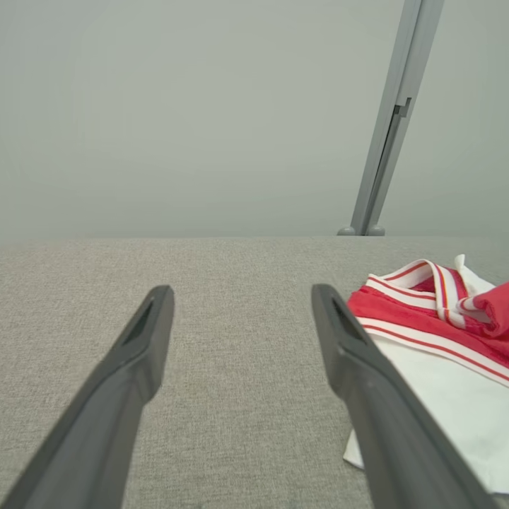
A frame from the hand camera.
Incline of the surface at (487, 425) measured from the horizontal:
17°
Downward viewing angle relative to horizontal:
30°
